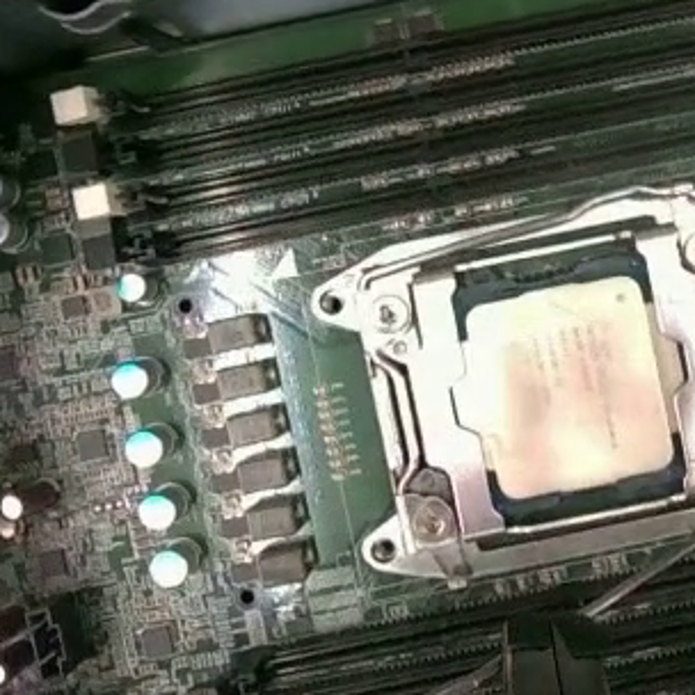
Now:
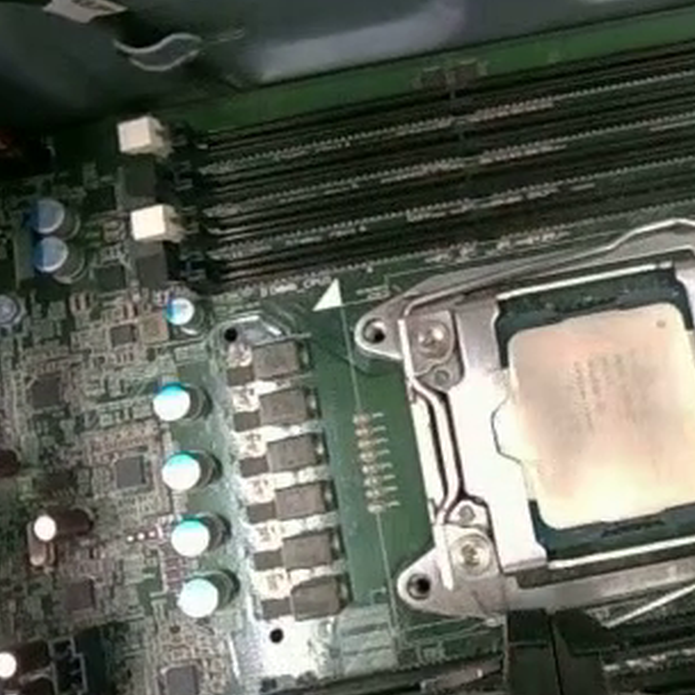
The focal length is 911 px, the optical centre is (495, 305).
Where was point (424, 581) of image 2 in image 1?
[387, 545]
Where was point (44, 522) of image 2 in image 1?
[10, 501]
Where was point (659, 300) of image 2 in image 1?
[619, 272]
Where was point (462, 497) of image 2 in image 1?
[423, 467]
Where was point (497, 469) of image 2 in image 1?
[456, 441]
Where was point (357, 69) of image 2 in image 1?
[305, 22]
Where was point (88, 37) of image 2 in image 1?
[9, 6]
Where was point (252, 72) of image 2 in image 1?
[194, 23]
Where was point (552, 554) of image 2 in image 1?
[510, 520]
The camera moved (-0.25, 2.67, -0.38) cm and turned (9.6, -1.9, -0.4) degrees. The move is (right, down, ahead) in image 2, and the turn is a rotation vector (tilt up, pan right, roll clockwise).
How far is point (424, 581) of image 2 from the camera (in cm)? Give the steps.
Same point in image 1: (387, 545)
Lens distortion: small
Corrected for the turn = (387, 545) rotated by (-9.6, 1.9, 0.4) degrees = (410, 716)
Shift in y = 716 - 581 = 135 px
Pixels from centre = 716 - 305 = 411 px
Depth = (focal length · move down - pixels from centre · move ahead) / shift = (911 · 2.67 - 411 · (-0.38)) / 135 = (2432.37 - (-156.18)) / 135 = 2588.55 / 135 = 19.2 cm
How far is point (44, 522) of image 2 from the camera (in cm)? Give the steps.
Same point in image 1: (10, 501)
Lens distortion: small
Corrected for the turn = (10, 501) rotated by (-9.6, 1.9, 0.4) degrees = (23, 660)
Shift in y = 660 - 522 = 138 px
Pixels from centre = 660 - 305 = 355 px
Depth = (focal length · move down - pixels from centre · move ahead) / shift = (911 · 2.67 - 355 · (-0.38)) / 138 = (2432.37 - (-134.9)) / 138 = 2567.27 / 138 = 18.6 cm
